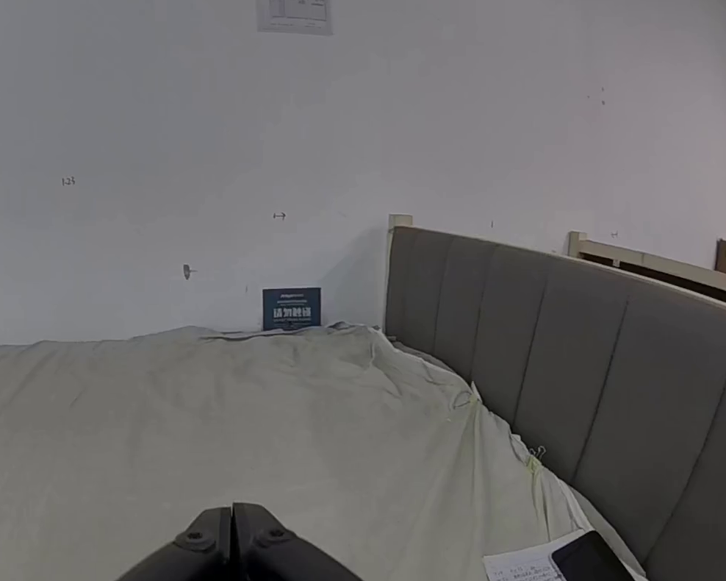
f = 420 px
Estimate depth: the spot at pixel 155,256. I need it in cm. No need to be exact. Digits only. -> 108
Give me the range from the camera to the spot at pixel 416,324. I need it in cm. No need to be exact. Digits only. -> 103
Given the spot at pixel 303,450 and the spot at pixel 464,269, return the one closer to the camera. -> spot at pixel 303,450
